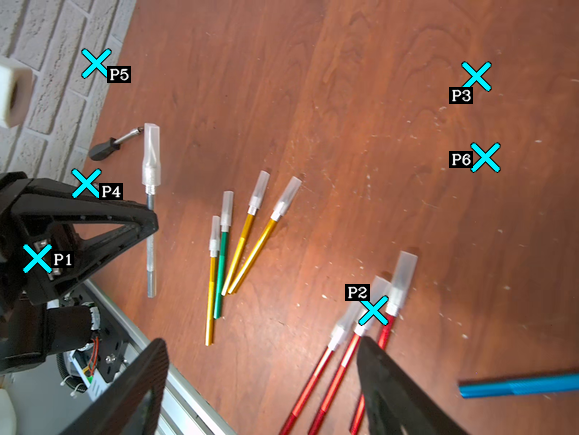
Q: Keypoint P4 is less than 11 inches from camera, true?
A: No
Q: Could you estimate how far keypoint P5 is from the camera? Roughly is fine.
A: The camera is 21 inches from keypoint P5.
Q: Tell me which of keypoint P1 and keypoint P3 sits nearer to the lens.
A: Keypoint P1 is nearer the lens.
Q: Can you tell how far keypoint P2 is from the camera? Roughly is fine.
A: Close to 8 inches.
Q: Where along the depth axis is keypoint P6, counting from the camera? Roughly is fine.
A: Roughly 8 inches from the viewpoint.
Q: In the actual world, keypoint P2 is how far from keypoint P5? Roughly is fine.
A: Somewhere around 29 inches.
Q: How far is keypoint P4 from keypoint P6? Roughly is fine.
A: Best guess: 24 inches.
